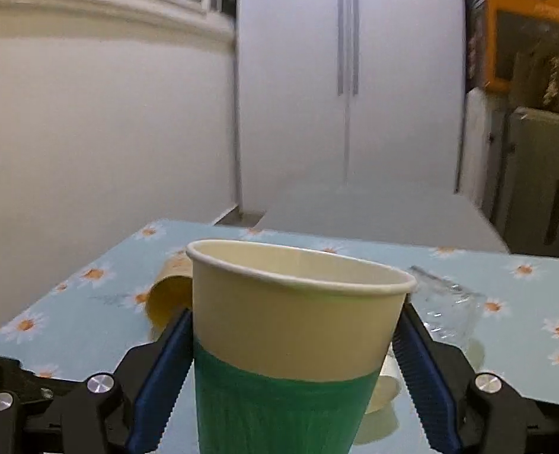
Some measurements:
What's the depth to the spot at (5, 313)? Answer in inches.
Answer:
23in or so.
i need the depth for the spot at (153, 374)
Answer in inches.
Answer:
About 3in from the camera.
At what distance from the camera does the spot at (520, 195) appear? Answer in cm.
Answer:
Its depth is about 95cm.
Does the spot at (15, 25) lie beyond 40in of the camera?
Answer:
no
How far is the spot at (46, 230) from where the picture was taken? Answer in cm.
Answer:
Looks like 71cm.
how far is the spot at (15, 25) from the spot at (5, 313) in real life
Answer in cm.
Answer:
Just about 60cm.
